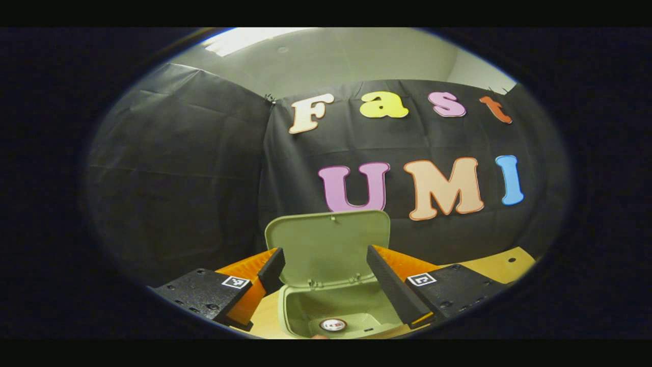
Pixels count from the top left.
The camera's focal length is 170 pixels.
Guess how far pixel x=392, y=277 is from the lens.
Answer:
About 8.0 cm
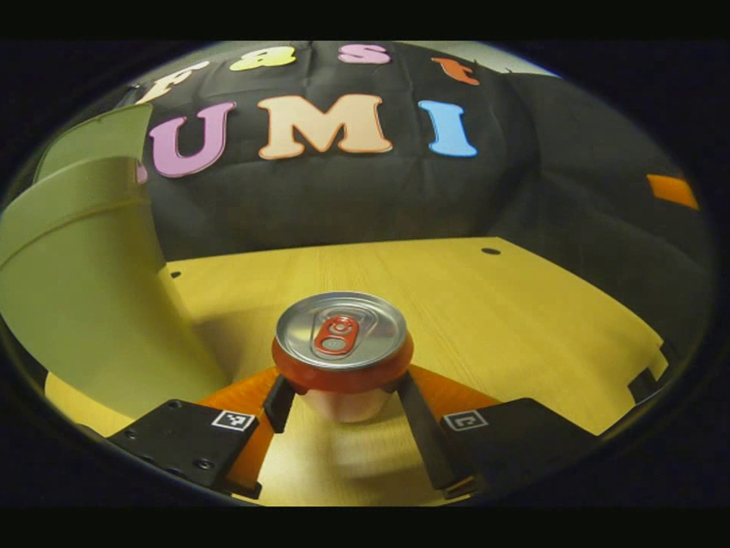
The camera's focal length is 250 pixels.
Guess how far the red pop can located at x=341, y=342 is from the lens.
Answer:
About 10.7 cm
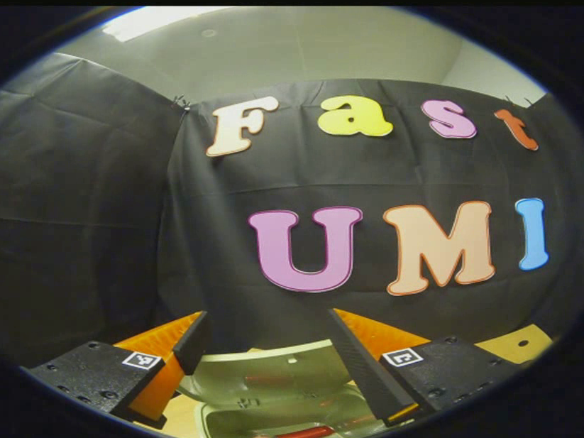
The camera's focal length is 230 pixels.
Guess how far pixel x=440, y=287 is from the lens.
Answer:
About 49.3 cm
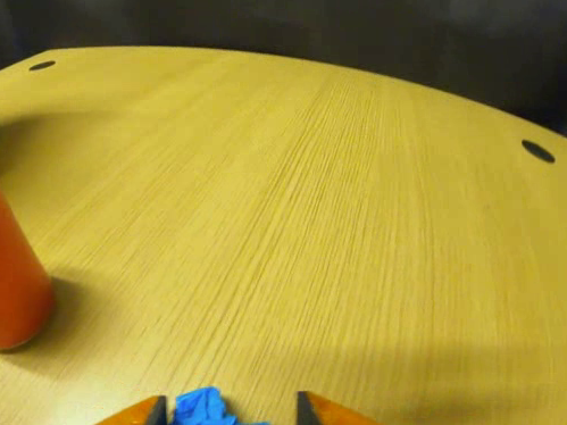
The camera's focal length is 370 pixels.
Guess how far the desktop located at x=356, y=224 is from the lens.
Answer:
About 24.5 cm
